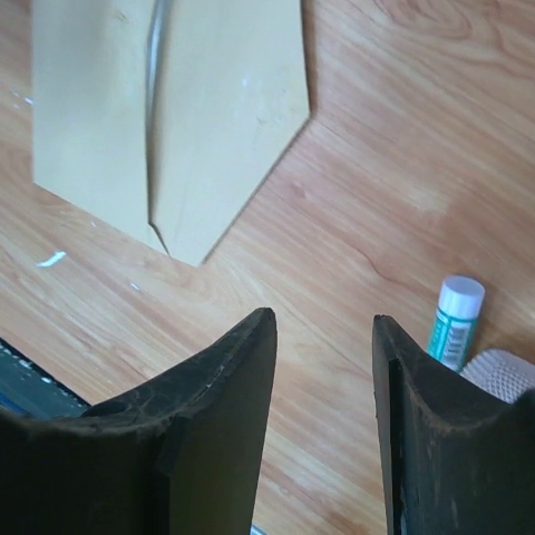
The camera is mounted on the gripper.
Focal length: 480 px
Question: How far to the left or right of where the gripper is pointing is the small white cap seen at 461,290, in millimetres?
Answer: right: 62

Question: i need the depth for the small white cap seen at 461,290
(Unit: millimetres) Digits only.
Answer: 222

